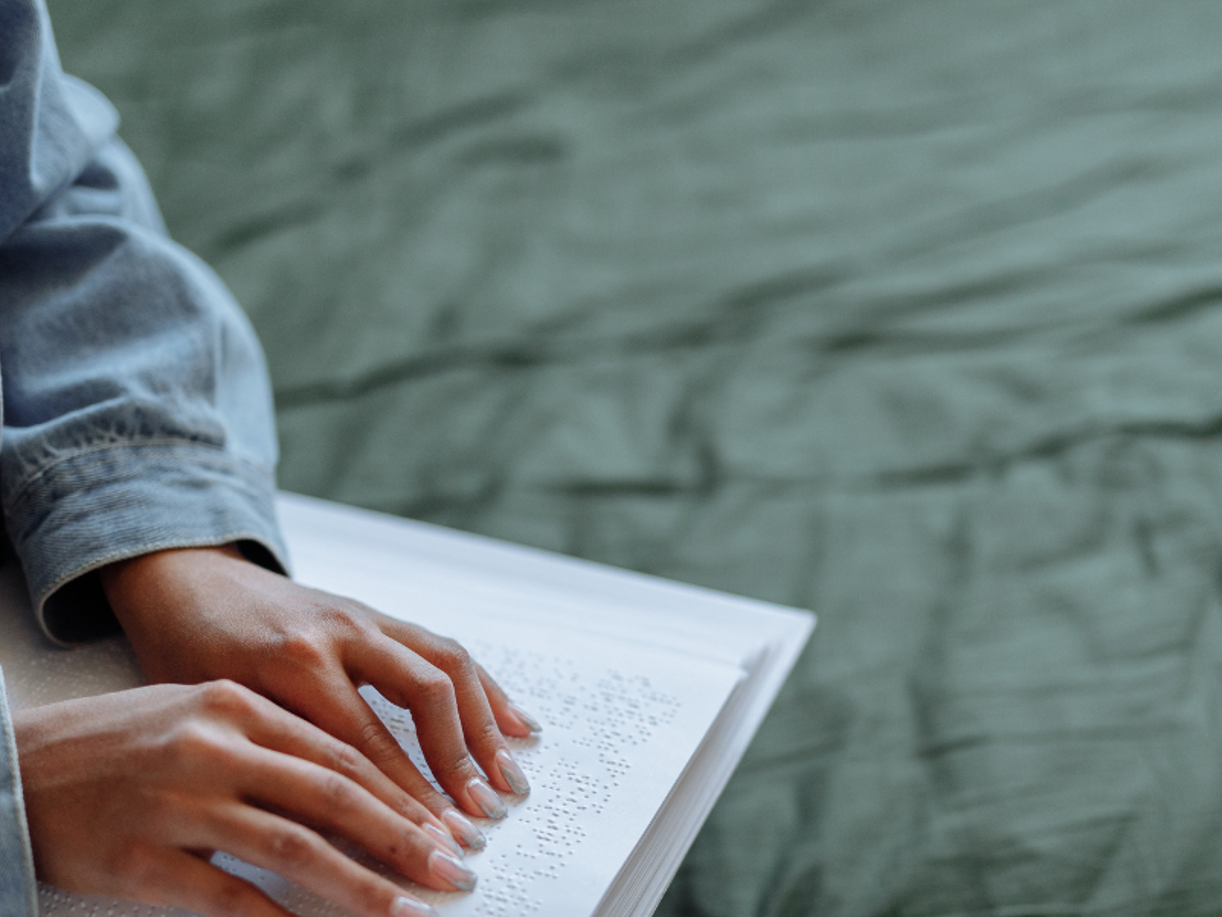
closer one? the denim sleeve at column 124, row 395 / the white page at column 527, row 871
the white page
